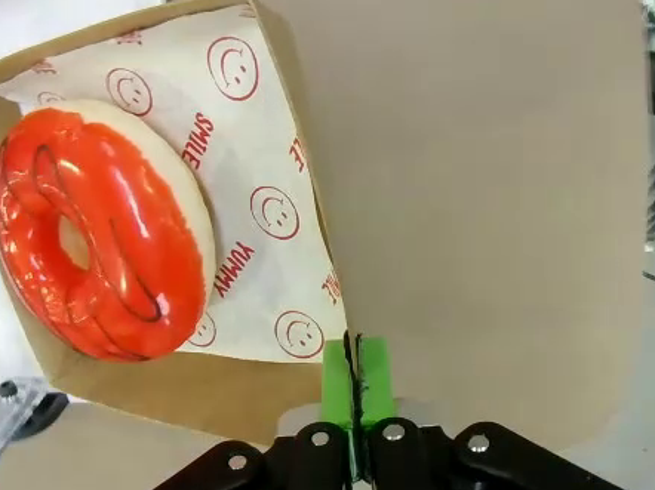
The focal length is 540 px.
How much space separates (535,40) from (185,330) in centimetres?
23.0

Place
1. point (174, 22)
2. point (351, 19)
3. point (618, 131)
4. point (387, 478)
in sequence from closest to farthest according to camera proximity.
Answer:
point (387, 478)
point (174, 22)
point (351, 19)
point (618, 131)

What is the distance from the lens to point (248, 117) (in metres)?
0.146

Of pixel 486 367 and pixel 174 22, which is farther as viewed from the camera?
pixel 486 367

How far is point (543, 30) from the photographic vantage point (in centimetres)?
25.8

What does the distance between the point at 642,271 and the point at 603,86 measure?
0.420 feet

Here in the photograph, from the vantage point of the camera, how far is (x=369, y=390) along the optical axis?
12.5 cm

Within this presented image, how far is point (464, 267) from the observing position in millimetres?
306

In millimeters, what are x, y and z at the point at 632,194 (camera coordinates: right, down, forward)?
(188, -29, 295)

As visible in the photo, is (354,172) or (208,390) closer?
(208,390)

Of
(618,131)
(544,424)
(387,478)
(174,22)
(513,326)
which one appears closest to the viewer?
(387,478)

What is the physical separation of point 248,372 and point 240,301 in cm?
3.1

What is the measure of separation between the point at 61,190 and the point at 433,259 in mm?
214

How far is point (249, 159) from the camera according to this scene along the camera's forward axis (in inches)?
5.98

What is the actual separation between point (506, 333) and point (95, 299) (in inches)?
10.01

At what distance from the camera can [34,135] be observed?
0.459 ft

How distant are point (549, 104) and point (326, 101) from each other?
0.405 feet

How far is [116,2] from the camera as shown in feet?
0.761

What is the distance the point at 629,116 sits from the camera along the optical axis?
27.7 centimetres

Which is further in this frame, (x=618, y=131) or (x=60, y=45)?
(x=618, y=131)

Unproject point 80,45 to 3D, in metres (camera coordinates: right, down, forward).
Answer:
(-0.075, -0.061, 0.145)

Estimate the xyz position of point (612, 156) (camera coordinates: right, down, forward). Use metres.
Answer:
(0.170, -0.051, 0.286)

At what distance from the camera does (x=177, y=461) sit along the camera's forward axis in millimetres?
348
